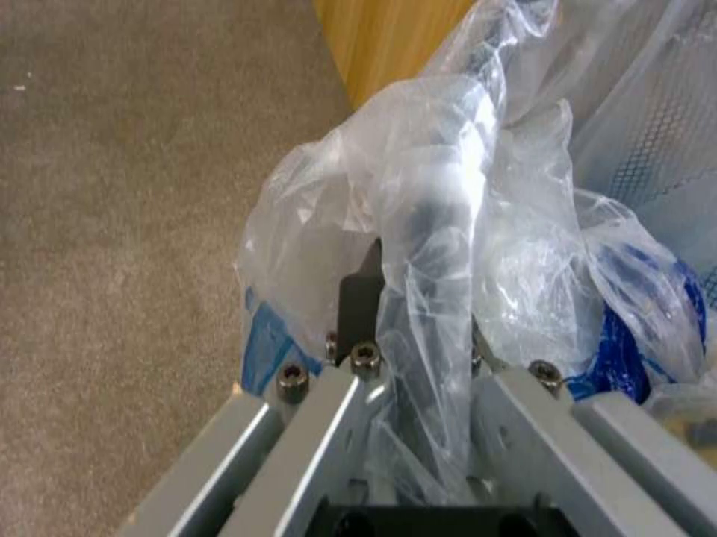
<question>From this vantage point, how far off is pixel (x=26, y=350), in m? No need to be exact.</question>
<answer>0.40</answer>
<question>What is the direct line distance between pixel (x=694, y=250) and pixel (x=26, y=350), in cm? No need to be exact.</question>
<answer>58</answer>
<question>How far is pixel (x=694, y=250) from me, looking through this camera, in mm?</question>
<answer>178</answer>
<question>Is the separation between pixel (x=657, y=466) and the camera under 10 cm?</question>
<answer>Yes.</answer>
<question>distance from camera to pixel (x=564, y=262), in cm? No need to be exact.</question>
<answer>15</answer>
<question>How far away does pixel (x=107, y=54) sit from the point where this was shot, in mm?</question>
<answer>566</answer>
